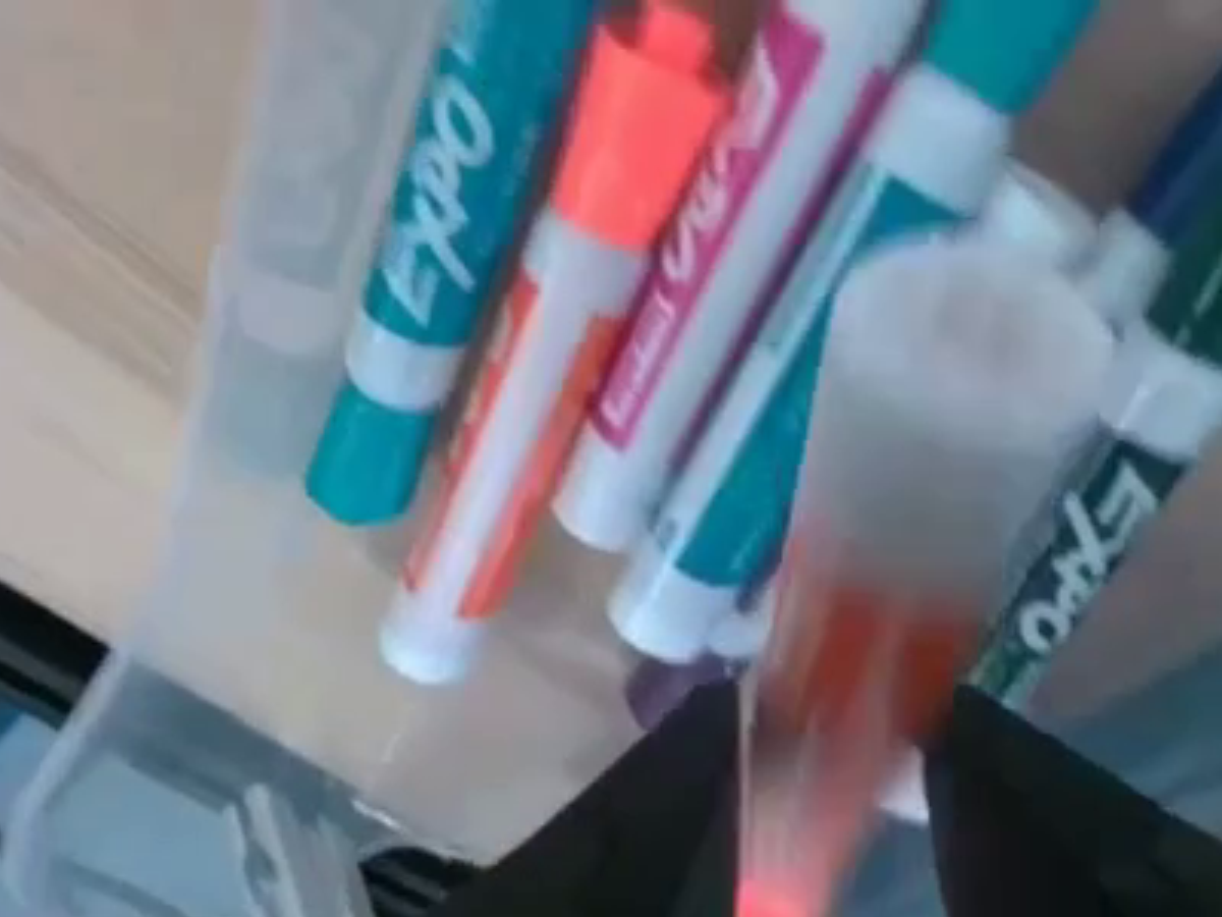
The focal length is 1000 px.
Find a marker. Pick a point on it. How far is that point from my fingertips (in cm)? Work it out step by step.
Where the fingertips would meet: at (854, 715), depth: about 10.9 cm
Marker: at (652, 96), depth: about 12.2 cm
Forward = object depth - fingertip depth = 12.2 - 10.9 = 1.3 cm
Right of the fingertips: about -2.4 cm
Down from the fingertips: about -7.4 cm
Straight-line distance = sqrt(forward^2 + right^2 + down^2) = sqrt(1.3^2 + (-2.4)^2 + (-7.4)^2) = 7.9 cm
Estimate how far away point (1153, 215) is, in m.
0.124
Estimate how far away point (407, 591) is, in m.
0.172
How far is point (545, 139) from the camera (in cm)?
12.8
